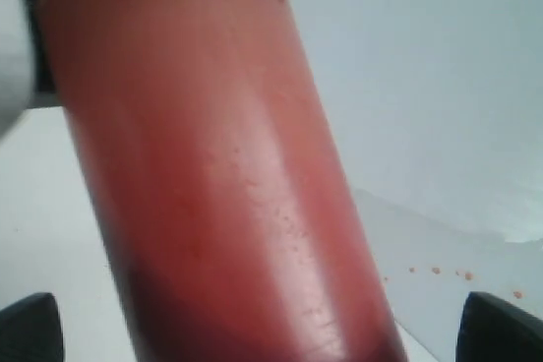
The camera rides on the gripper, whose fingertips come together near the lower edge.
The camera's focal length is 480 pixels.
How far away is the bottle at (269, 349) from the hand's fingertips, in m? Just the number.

0.035

